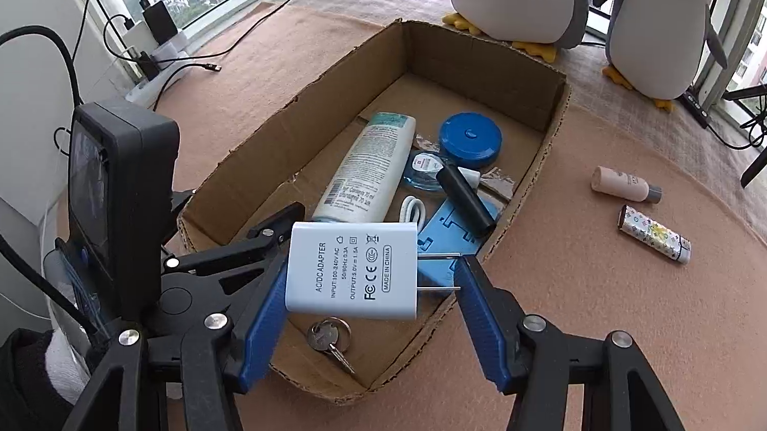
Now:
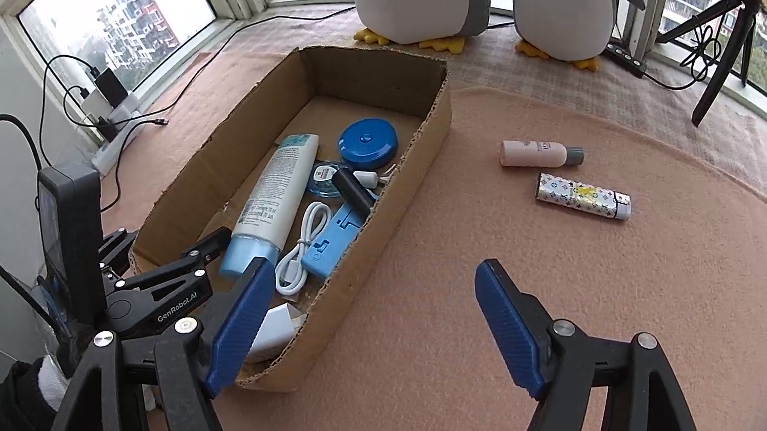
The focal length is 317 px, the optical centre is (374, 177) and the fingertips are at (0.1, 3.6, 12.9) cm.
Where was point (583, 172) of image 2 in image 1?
[656, 211]
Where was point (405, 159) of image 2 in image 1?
[538, 171]
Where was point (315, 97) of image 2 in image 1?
[406, 74]
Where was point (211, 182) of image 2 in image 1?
[288, 148]
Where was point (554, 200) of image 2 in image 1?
[634, 234]
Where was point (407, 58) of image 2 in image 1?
[526, 60]
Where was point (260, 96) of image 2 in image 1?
[356, 62]
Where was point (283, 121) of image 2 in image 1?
[371, 94]
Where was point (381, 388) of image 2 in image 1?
[460, 399]
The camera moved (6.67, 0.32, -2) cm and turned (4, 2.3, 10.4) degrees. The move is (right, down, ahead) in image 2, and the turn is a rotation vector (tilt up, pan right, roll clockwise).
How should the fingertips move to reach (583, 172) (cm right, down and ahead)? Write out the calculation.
Match in image 1: (656, 211)
Lens distortion: too large to triangulate
Depth ≈ 22.1 cm
Right of the camera ≈ 17.3 cm
Down from the camera ≈ -0.5 cm
From the fingertips = (right, down, depth) − fingertips = (17.3, -0.5, 22.1) − (0.1, 3.6, 12.9) = (17.2, -4.1, 9.2) cm
Between the fingers? no
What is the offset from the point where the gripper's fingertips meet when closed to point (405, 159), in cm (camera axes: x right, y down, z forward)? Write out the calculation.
Match in image 1: (538, 171)
Lens distortion: too large to triangulate
Depth ≈ 18.4 cm
Right of the camera = (x − centre x) × depth / focal length = (405 − 374) × 18.4 / 317 = 1.8 cm
Down from the camera = (y − centre y) × depth / focal length = (159 − 177) × 18.4 / 317 = -1.0 cm
From the fingertips = (right, down, depth) − fingertips = (1.8, -1.0, 18.4) − (0.1, 3.6, 12.9) = (1.7, -4.6, 5.5) cm
Between the fingers? no
